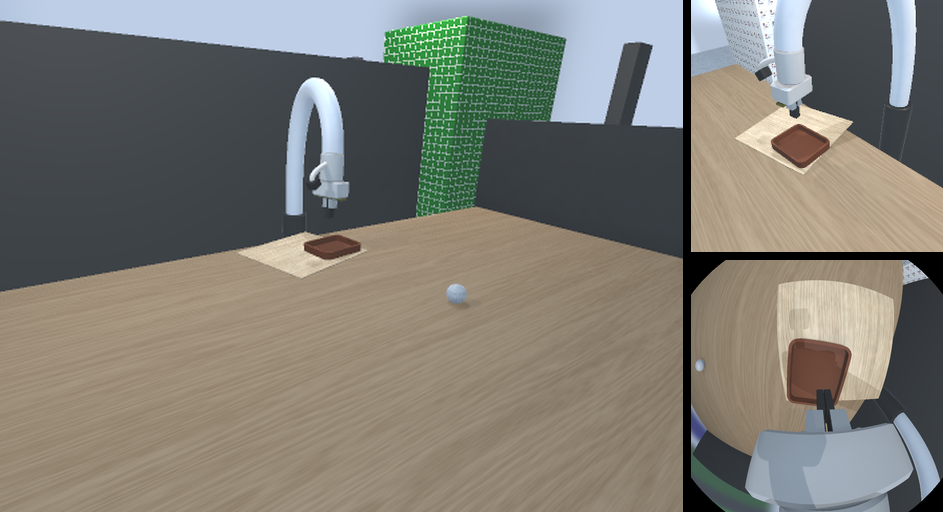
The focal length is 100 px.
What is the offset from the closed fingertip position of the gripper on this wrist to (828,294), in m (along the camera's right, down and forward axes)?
(0.015, -0.186, 0.009)

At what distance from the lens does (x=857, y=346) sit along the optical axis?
0.176 metres

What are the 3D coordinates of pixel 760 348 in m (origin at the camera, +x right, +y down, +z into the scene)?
(-0.122, -0.081, 0.175)

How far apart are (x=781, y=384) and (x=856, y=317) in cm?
22.0

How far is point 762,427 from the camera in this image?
0.996 feet

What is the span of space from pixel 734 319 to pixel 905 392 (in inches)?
29.65

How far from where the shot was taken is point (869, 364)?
0.194 meters

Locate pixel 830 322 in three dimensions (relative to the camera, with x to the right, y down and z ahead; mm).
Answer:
(25, -119, 154)

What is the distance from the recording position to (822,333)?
0.539 feet

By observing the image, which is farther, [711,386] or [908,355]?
[908,355]

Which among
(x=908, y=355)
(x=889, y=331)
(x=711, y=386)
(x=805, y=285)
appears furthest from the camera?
(x=908, y=355)

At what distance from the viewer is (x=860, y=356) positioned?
0.609ft

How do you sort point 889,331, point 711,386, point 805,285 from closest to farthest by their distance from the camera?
point 805,285 → point 889,331 → point 711,386

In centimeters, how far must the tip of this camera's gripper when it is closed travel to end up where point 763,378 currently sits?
16.8

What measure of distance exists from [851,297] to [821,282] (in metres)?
0.066

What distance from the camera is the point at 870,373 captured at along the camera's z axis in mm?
204

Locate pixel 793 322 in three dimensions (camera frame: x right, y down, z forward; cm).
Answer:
(-4.5, -12.0, 15.2)

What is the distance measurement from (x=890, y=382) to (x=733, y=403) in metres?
0.831

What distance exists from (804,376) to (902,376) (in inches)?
22.49

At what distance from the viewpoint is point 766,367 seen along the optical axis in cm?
19.6

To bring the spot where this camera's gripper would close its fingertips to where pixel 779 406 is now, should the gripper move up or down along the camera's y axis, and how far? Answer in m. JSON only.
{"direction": "down", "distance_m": 0.045}

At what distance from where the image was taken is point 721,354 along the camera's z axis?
16.7 cm

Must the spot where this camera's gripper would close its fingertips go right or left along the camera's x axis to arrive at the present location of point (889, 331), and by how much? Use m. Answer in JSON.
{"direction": "right", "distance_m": 0.159}

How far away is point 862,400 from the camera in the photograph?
24.5cm

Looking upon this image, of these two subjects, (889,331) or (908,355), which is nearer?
(889,331)

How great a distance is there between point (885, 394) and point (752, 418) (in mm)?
544

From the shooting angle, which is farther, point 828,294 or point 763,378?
point 763,378
